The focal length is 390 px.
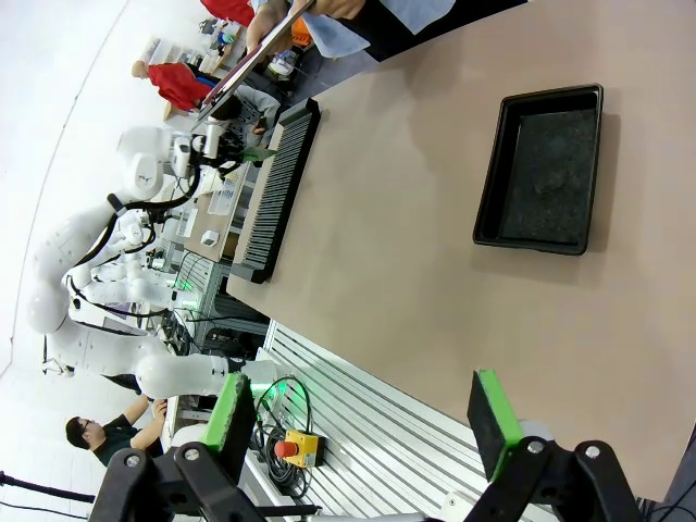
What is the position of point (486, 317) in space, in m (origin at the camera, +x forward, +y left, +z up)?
(0.419, -0.155, -0.054)

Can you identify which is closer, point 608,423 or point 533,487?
point 533,487

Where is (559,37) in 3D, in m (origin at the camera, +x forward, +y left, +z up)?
(0.398, -0.278, 0.306)

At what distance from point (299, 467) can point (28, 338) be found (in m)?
4.598

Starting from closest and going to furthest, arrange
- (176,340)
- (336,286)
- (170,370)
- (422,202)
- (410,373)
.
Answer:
(410,373)
(422,202)
(336,286)
(170,370)
(176,340)

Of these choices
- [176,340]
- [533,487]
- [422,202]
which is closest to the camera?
[533,487]

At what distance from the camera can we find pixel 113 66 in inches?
142.88

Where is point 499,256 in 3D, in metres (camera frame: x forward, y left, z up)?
(0.424, -0.172, 0.015)

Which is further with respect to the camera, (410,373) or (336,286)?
(336,286)

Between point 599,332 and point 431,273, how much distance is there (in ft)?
0.791

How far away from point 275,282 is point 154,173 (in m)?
0.395

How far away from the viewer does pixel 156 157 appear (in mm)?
833

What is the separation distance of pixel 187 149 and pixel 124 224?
1.436 m

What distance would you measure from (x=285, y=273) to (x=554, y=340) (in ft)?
2.055

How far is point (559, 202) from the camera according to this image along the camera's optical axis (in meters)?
0.360

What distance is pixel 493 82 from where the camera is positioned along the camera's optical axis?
1.591ft

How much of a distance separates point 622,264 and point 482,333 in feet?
0.571

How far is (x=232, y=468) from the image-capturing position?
4.22 inches

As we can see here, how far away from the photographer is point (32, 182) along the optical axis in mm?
3363

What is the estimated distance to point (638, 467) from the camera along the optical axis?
234mm

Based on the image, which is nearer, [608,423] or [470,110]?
[608,423]

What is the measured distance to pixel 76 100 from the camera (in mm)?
3479

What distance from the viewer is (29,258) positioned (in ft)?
11.377
